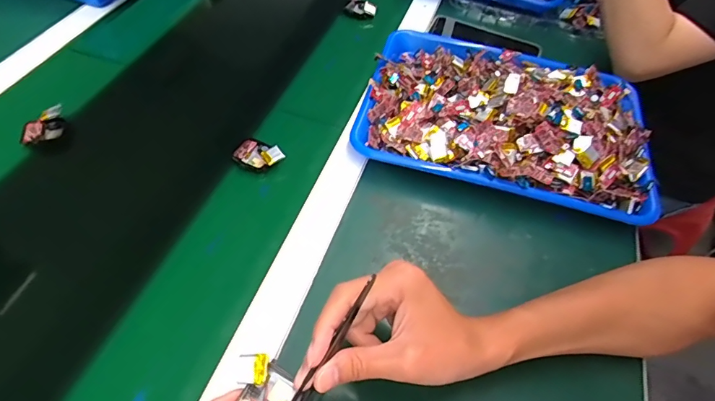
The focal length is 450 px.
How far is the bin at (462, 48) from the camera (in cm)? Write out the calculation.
Edges: (356, 116), (658, 194)
Real size ≈ 36.6 cm
Apparent size = sqrt((658 - 356)^2 + (194 - 116)^2) = 312 px
Depth = focal length * real size / apparent size = 450 * 36.6 / 312 = 52.8 cm
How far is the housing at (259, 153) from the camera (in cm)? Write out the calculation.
Edges: (235, 149), (279, 162)
Real size ≈ 5.0 cm
Apparent size = sqrt((279 - 235)^2 + (162 - 149)^2) = 46 px
Depth = focal length * real size / apparent size = 450 * 5.0 / 46 = 48.9 cm
